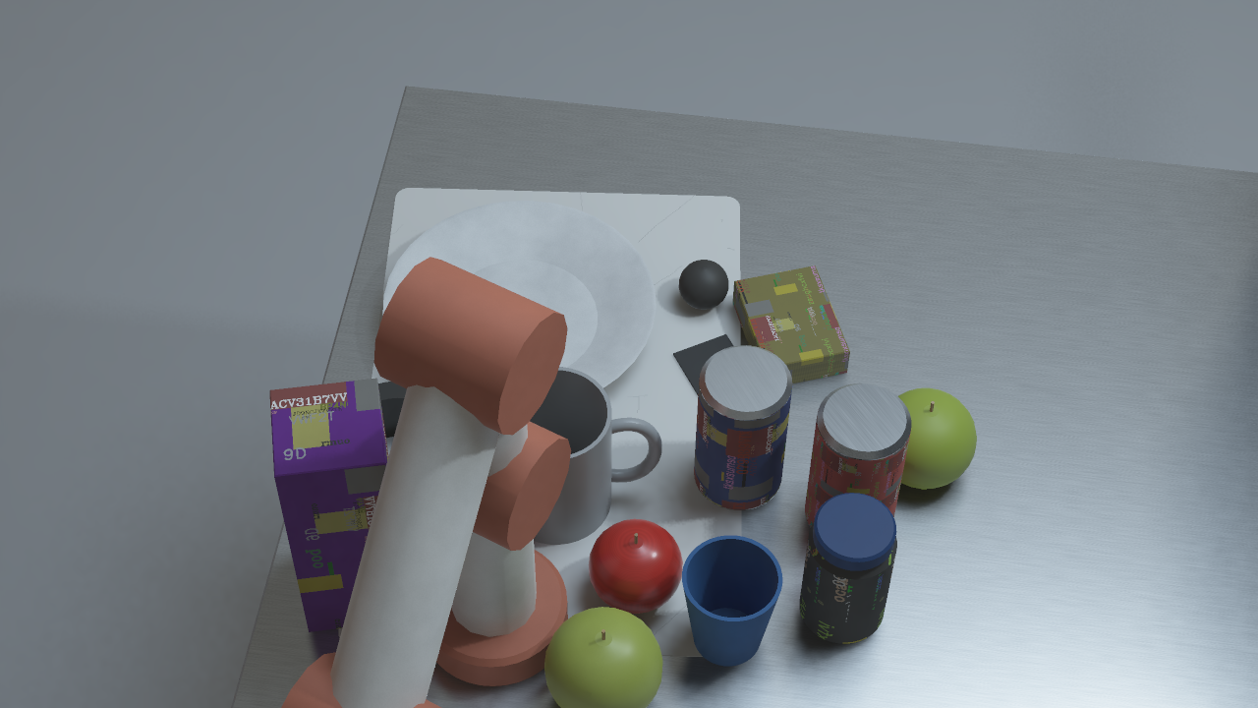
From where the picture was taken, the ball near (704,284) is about 1.64 m away.
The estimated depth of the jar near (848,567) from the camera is 1.41 m.
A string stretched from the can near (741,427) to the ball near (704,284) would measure 0.21 m.
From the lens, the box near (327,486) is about 1.35 m away.
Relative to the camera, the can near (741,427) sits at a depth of 1.47 m.
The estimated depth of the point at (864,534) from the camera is 1.41 m.
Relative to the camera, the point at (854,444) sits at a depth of 1.44 m.
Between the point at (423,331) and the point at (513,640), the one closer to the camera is the point at (423,331).
